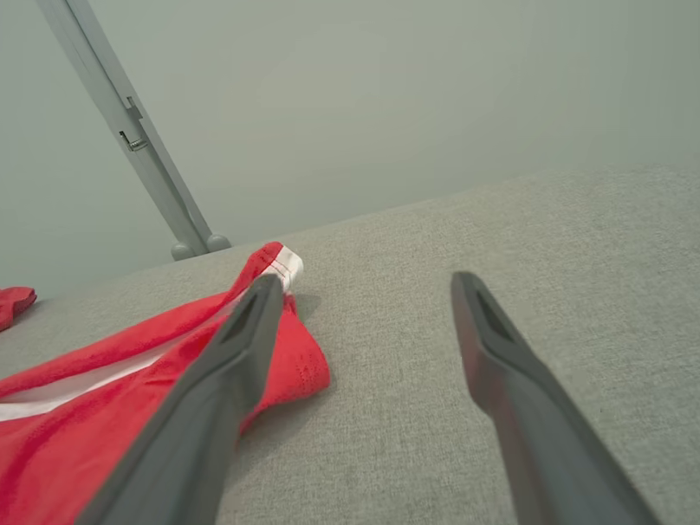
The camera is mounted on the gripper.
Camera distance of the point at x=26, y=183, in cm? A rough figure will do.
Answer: Approx. 69 centimeters
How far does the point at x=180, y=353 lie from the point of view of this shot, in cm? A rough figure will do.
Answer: Approx. 26 centimeters
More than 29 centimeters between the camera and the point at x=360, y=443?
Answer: No
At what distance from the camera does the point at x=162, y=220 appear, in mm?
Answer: Approx. 730 millimeters
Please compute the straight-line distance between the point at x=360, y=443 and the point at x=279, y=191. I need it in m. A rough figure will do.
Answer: Approx. 0.54 meters
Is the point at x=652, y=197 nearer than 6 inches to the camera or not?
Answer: No
